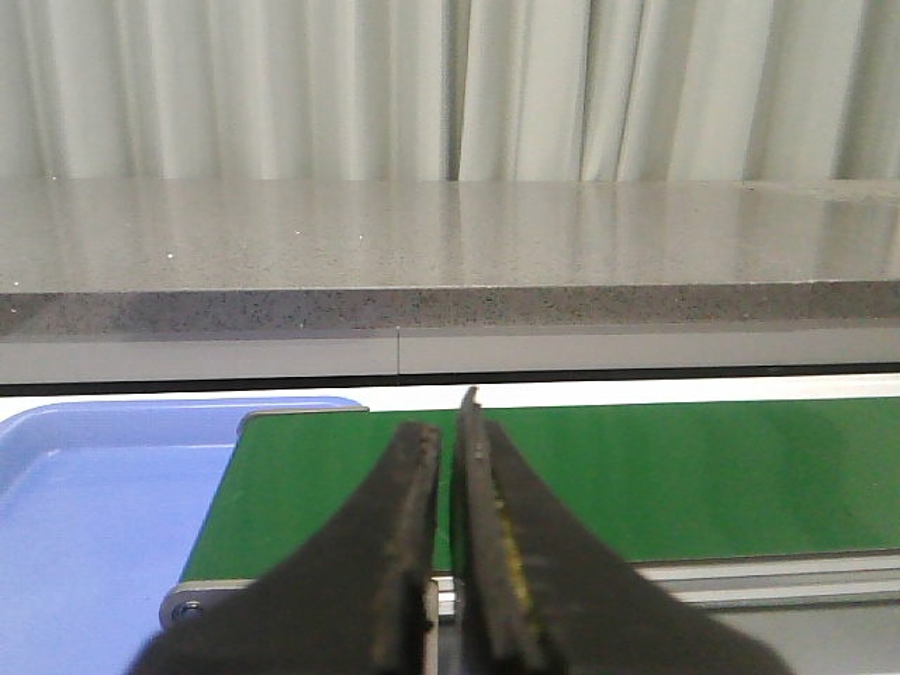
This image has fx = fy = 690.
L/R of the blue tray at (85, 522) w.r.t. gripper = Left
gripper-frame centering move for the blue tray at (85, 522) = 8.8 inches to the left, then 8.1 inches down
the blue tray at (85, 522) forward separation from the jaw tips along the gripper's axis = 10.5 inches
